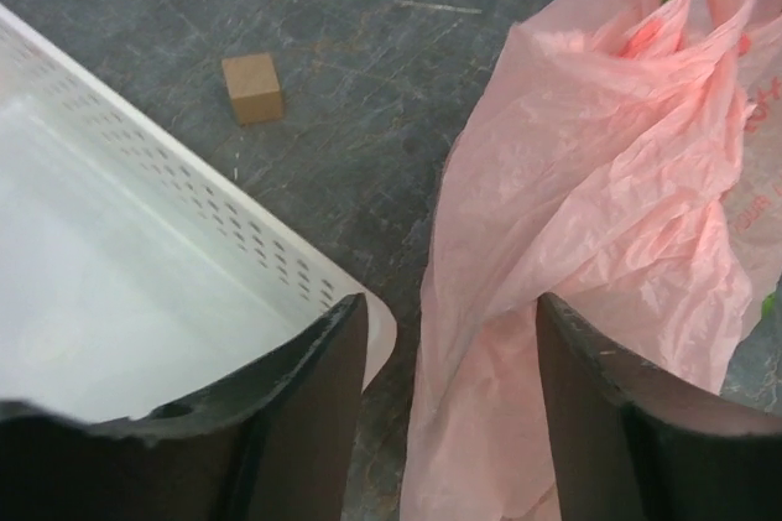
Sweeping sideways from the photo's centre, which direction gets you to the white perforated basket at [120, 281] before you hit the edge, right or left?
left
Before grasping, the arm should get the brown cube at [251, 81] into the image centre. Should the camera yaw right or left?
left
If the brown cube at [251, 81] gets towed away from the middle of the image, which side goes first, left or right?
left
